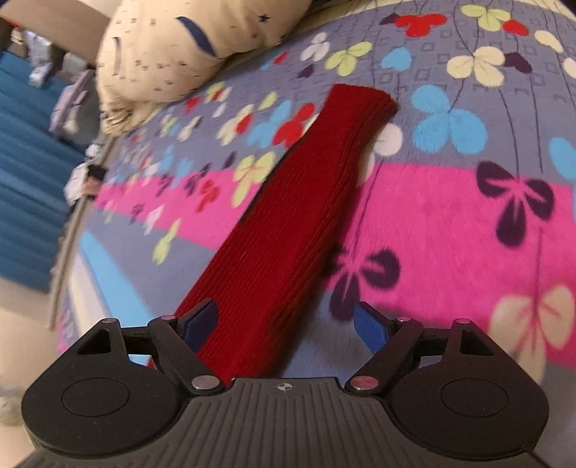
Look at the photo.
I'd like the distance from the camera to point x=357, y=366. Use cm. Close to 16.0 centimetres.
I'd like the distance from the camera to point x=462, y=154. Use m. Close to 0.160 metres.
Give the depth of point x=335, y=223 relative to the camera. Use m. It's 0.201 metres away.
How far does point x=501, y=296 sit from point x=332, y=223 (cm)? I get 13.1 centimetres.
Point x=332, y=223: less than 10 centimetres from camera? No.
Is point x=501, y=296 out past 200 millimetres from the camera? No.
